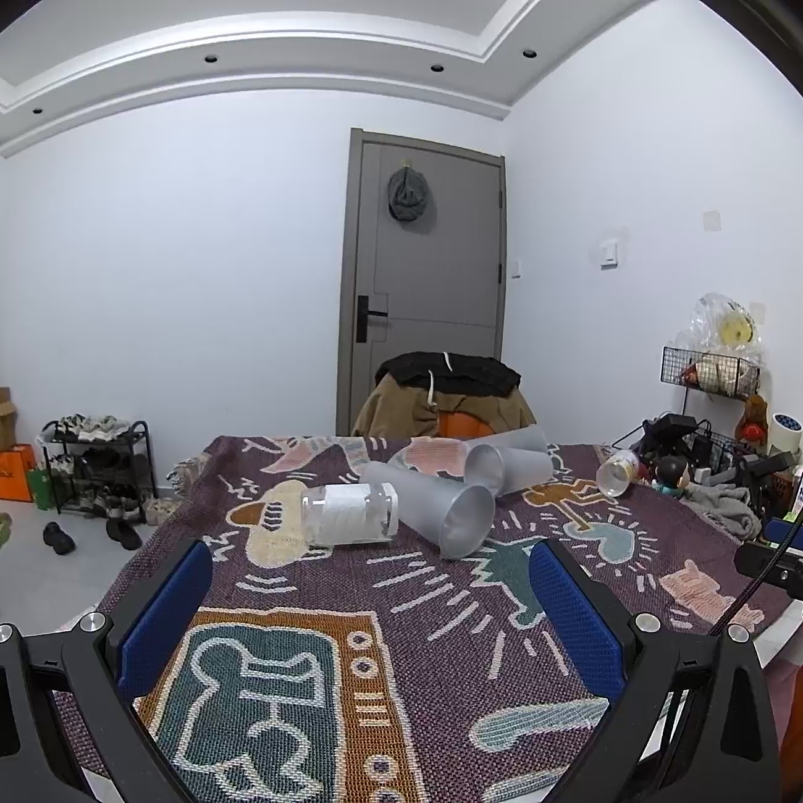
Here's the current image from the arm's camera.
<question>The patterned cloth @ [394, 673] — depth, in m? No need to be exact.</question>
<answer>around 0.24 m</answer>
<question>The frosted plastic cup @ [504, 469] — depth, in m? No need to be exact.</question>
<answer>around 0.50 m</answer>
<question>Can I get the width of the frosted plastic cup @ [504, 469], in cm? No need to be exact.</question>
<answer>around 7 cm</answer>
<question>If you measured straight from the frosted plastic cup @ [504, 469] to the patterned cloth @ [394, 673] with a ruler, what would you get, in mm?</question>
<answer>around 336 mm</answer>
